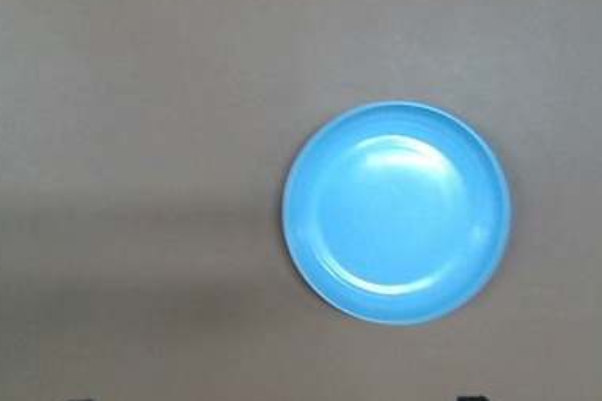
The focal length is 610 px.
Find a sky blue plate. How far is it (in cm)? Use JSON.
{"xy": [395, 206], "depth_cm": 55.3}
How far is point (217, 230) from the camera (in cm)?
56.4
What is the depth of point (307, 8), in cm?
54.8
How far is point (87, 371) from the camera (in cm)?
57.7
